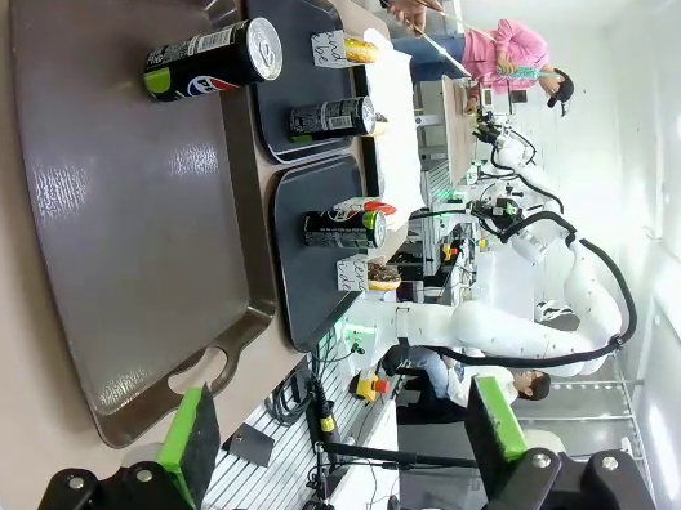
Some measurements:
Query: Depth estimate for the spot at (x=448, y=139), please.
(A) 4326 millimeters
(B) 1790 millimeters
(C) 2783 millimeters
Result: C
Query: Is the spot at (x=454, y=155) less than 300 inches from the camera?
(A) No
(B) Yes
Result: B
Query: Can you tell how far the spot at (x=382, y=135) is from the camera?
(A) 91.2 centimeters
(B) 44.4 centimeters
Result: A
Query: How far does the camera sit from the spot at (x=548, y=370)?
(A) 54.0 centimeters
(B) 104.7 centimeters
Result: B
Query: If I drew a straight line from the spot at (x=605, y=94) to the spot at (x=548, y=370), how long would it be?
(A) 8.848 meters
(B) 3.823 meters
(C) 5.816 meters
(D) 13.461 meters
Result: B
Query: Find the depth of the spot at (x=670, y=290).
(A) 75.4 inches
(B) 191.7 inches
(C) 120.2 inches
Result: C
